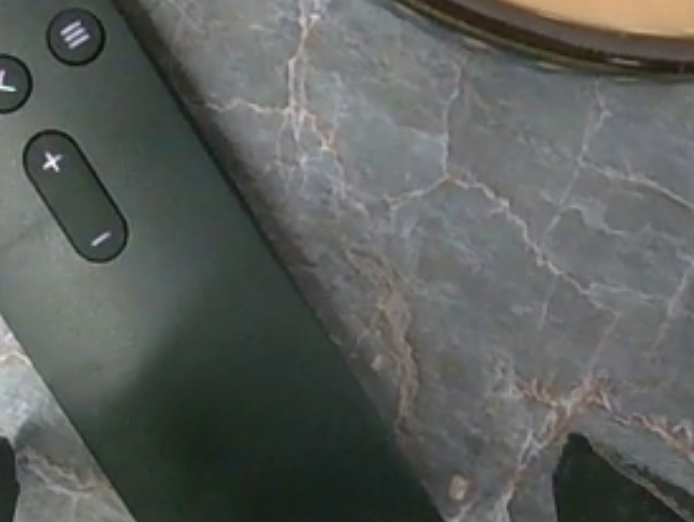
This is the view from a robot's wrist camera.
The depth of the surface at (x=211, y=115) is 15.1 centimeters.
In camera coordinates, the surface at (x=257, y=452) has a depth of 14.3 centimeters.
Measured from the camera, the surface at (x=21, y=383) is 15.1 centimeters away.
The surface at (x=277, y=348) has a depth from the camera of 14.2 centimeters.
The camera depth at the surface at (x=452, y=399) is 15.3 centimeters.
The camera sees the surface at (x=87, y=110) at a depth of 13.9 centimeters.
From the lens, the surface at (x=512, y=373) is about 15.3 centimeters away.
